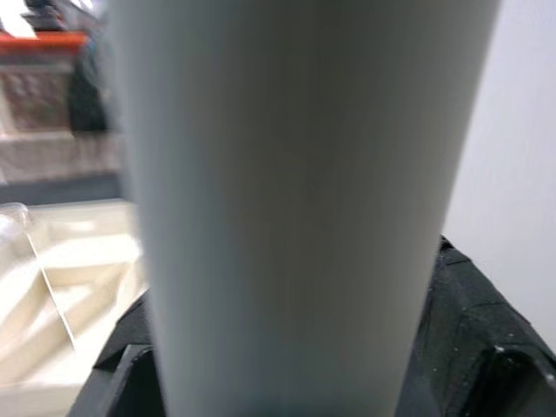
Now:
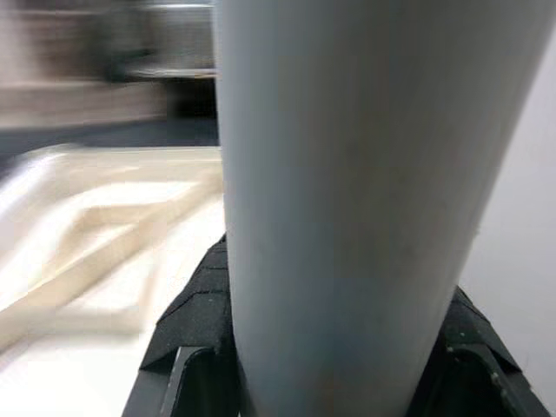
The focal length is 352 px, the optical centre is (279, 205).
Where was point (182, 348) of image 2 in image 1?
on the gripper
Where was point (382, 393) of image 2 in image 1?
out of view
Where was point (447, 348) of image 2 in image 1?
on the gripper
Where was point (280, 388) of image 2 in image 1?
out of view
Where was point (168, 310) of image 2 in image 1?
on the gripper
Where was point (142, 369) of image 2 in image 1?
on the gripper
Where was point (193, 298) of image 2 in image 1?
on the gripper
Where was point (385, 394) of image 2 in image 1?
out of view
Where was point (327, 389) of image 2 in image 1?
out of view
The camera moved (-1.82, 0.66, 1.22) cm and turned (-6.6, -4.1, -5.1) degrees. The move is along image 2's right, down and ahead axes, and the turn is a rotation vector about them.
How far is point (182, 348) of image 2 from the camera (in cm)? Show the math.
Same point in image 1: it moves with the camera, so can't triangulate
Depth ~ 5.7 cm
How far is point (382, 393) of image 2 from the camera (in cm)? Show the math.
Same point in image 1: out of view, so can't triangulate
Depth ~ 5.8 cm
